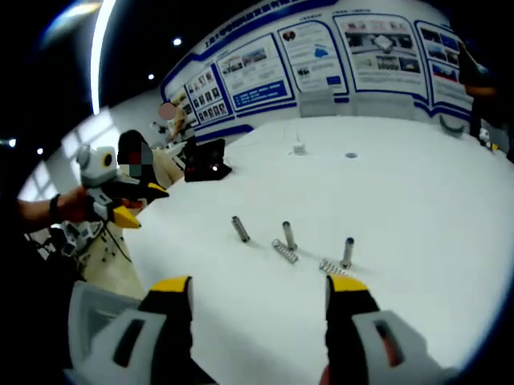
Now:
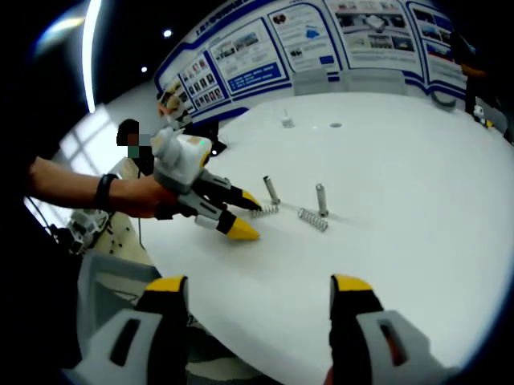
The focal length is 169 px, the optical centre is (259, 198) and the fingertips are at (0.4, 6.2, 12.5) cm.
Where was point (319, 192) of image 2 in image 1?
[347, 246]
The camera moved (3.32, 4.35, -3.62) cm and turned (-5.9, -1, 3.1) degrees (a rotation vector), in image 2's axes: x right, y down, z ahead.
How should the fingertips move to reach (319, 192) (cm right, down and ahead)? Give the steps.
Match in image 1: (347, 246)
Lens distortion: too large to triangulate
Depth ≈ 22.1 cm
Right of the camera ≈ 8.1 cm
Down from the camera ≈ -0.8 cm
Offset = (right, down, depth) - fingertips = (8.1, -0.8, 22.1) - (0.4, 6.2, 12.5) = (7.7, -7.0, 9.6) cm
If I closed now, would that point be between the fingertips? no
